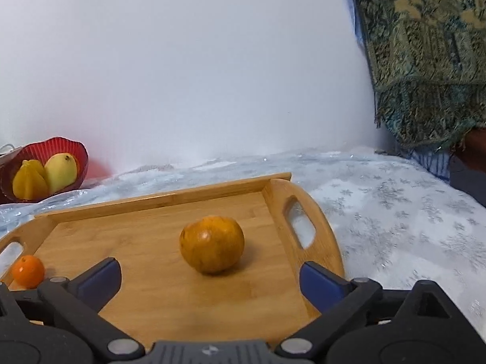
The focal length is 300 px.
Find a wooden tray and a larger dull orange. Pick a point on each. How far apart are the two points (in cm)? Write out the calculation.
Wooden tray: pixel (151, 294), depth ≈ 23.4 cm
Larger dull orange: pixel (212, 245), depth ≈ 22.3 cm
Offset in the image plane ≈ 6.8 cm
Depth offset = 23.4 − 22.3 = 1.1 cm
Distance = √(offset in the image plane² + depth offset²) = √(6.8² + 1.1²) = 6.9 cm
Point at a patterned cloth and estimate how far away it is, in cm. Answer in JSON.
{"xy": [446, 48], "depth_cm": 47.2}
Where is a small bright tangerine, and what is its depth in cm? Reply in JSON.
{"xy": [28, 271], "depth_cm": 24.9}
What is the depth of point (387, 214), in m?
0.293
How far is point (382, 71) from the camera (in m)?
0.561
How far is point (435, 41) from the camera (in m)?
0.472
